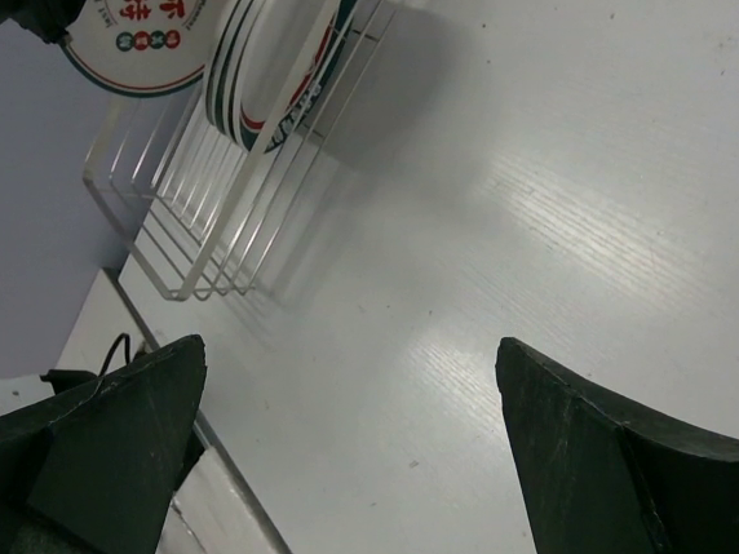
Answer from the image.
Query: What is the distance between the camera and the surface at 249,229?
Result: Around 0.61 meters.
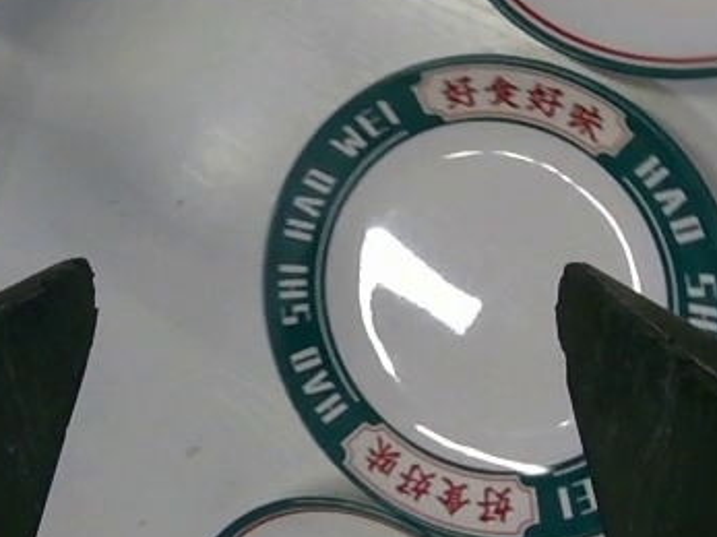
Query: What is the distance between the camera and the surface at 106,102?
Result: Around 0.43 meters.
